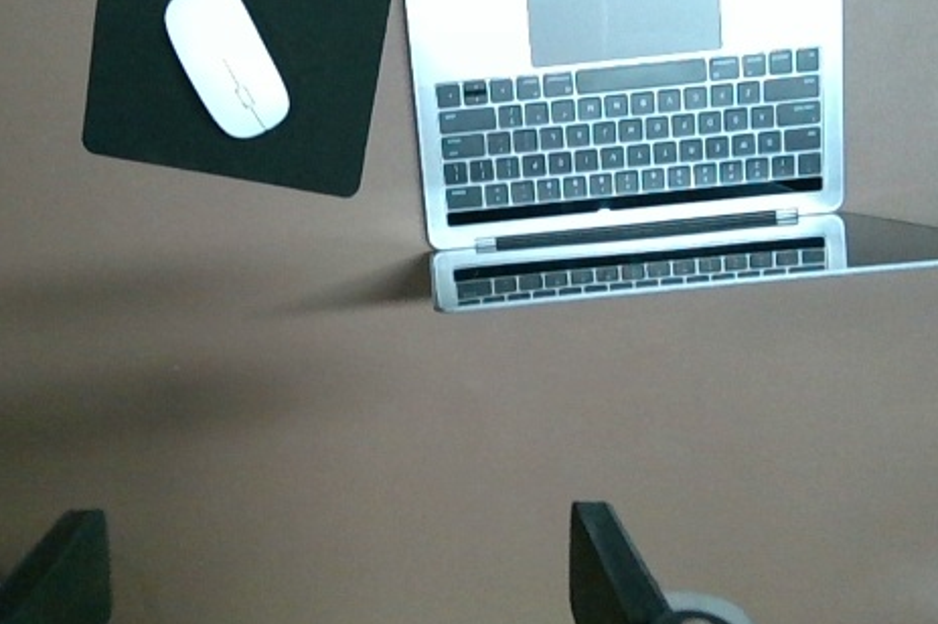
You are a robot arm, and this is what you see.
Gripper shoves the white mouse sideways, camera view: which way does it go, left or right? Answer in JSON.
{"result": "left"}

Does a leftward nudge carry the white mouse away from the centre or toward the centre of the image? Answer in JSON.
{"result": "away from the centre"}

